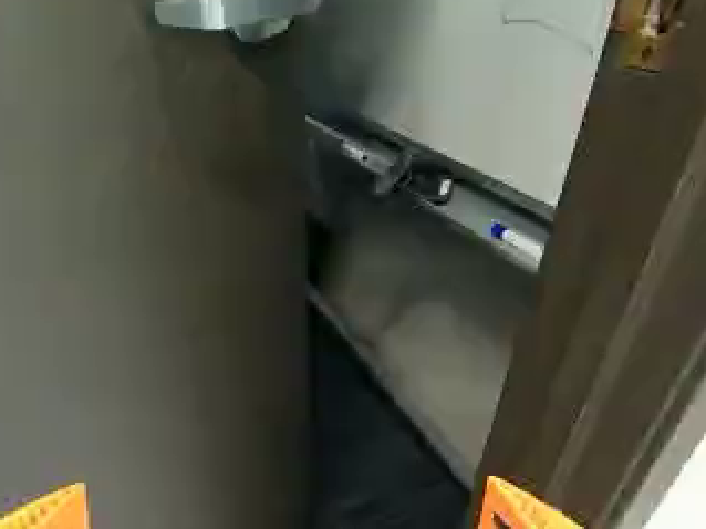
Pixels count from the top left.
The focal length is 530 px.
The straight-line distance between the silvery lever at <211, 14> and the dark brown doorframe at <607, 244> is 0.321 metres.
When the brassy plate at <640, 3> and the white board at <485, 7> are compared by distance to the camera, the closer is the brassy plate.
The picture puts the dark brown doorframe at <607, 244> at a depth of 0.366 metres.
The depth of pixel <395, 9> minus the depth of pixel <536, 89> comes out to 0.265 metres.
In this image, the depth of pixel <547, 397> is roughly 0.422 metres.
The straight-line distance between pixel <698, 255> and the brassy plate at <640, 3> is 0.137 metres.
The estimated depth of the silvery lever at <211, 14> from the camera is 0.424 metres.
